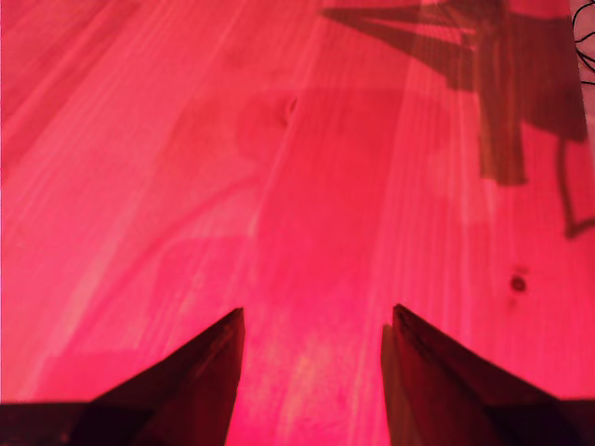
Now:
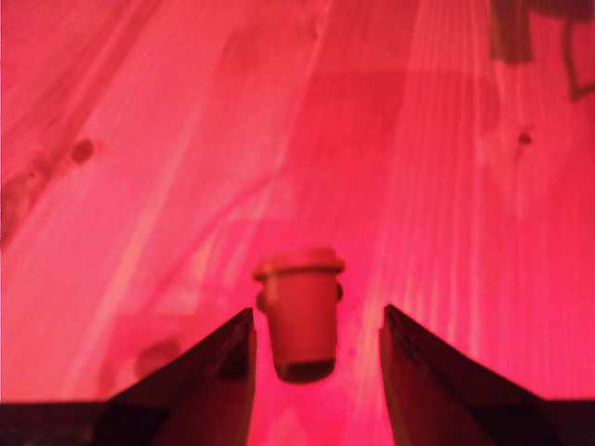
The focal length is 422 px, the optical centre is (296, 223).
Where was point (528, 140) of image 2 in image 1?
[522, 287]
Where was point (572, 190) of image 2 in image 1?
[571, 357]
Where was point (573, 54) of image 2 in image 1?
[568, 179]
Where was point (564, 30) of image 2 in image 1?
[558, 148]
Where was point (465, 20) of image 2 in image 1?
[452, 125]
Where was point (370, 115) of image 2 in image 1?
[343, 235]
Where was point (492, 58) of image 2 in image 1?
[481, 175]
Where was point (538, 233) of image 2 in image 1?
hidden
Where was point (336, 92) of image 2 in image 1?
[305, 199]
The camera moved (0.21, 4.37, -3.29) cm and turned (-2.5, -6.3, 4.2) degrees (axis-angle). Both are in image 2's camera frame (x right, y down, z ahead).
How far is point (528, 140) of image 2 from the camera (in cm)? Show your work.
In image 1: (522, 287)
Lens distortion: small
Without the rotation = (522, 287) rotated by (2.5, 6.3, -4.2) degrees = (588, 253)
Parallax in y = 253 - 140 = 113 px
Pixels from centre = 253 - 223 = 30 px
Depth = (focal length · move down - pixels from centre · move ahead) / parallax = (422 · 4.37 - 30 · (-3.29)) / 113 = (1844.14 - (-98.7)) / 113 = 1942.84 / 113 = 17.2 cm
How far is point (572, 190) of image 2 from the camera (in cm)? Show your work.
In image 1: (571, 357)
Lens distortion: small
Without the rotation = (571, 357) rotated by (2.5, 6.3, -4.2) degrees = (648, 324)
Parallax in y = 324 - 190 = 134 px
Pixels from centre = 324 - 223 = 101 px
Depth = (focal length · move down - pixels from centre · move ahead) / parallax = (422 · 4.37 - 101 · (-3.29)) / 134 = (1844.14 - (-332.29)) / 134 = 2176.43 / 134 = 16.2 cm
